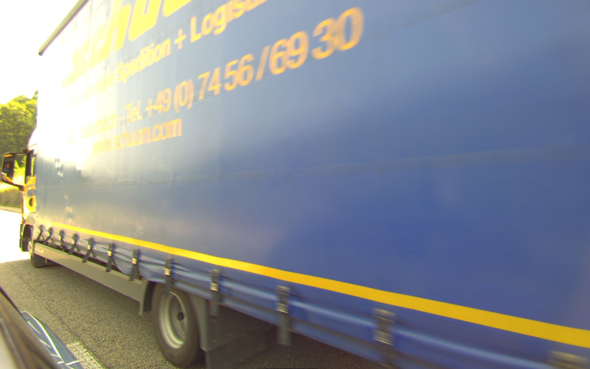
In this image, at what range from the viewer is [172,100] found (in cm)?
244

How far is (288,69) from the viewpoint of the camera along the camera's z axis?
1.45 meters

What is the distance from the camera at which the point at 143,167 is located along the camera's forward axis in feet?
8.93

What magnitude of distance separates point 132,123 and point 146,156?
0.42m

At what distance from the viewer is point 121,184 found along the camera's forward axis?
2963 millimetres

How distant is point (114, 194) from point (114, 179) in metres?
0.15

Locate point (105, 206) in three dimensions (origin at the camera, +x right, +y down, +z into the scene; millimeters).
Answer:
(-1934, 233, 3200)

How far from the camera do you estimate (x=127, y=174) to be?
288 centimetres

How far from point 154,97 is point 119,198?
103 centimetres

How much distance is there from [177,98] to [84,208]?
2224 millimetres

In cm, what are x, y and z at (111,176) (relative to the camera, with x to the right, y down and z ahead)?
(-182, -7, 311)

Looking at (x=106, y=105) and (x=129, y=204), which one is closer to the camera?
(x=129, y=204)

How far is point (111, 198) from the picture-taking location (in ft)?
10.1

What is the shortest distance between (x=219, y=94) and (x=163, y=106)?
2.31 feet

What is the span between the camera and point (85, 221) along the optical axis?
11.7 feet

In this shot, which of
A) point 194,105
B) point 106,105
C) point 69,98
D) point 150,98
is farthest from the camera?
point 69,98

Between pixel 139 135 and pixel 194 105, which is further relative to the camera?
pixel 139 135

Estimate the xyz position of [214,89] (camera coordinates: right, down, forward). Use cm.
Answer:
(-47, -57, 190)

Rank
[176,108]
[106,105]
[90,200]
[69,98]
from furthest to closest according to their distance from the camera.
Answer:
[69,98], [90,200], [106,105], [176,108]

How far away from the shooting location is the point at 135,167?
2.82 m

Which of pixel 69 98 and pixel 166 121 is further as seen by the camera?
pixel 69 98

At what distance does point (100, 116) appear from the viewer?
11.1ft

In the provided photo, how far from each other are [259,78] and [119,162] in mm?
2139
